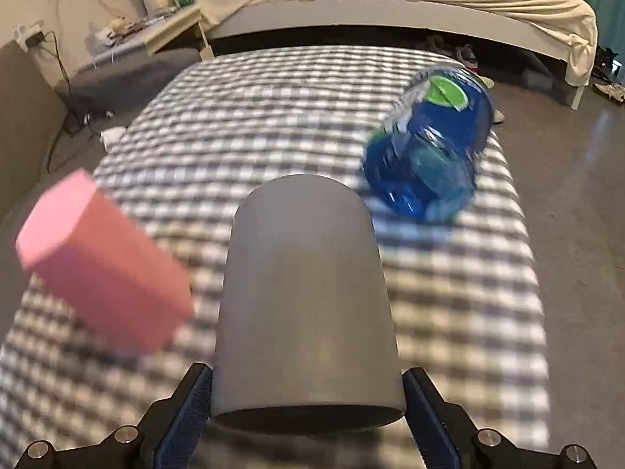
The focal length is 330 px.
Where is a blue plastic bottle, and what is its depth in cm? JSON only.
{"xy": [432, 139], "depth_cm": 15.1}
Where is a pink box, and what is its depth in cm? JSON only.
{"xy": [106, 268], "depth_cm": 12.5}
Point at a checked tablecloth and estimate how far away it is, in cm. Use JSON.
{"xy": [255, 101], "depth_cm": 30.2}
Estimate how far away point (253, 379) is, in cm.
9.3
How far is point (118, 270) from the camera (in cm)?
13.1
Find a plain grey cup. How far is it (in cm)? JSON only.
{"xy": [303, 298], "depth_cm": 10.4}
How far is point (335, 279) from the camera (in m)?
0.109
